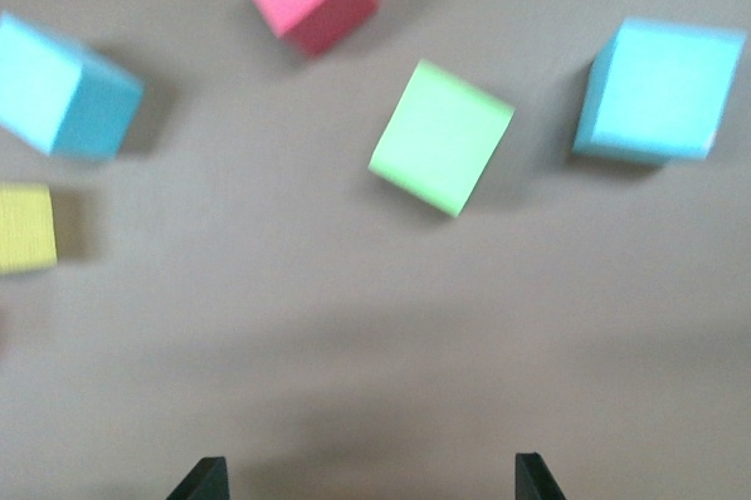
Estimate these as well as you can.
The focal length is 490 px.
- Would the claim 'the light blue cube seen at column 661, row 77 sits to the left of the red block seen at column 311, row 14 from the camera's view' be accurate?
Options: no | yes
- no
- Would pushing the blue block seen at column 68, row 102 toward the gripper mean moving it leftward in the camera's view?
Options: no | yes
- no
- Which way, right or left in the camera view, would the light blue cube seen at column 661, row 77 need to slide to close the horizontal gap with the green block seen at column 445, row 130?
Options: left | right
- left
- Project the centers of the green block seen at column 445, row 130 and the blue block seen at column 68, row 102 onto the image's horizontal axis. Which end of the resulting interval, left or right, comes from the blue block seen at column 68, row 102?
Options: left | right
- left
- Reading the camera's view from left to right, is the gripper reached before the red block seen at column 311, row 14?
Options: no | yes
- no
